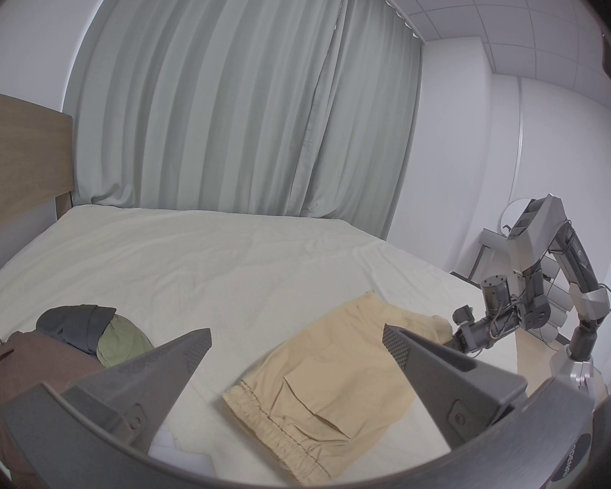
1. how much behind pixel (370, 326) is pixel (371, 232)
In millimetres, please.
About 1663 mm further away.
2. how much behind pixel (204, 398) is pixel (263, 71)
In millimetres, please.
About 653 mm further away.
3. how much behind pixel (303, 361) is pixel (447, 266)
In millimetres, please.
About 1607 mm further away.
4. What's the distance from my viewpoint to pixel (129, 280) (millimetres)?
It's roughly 324 mm from the lens.
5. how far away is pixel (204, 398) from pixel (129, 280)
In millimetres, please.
approx 331 mm
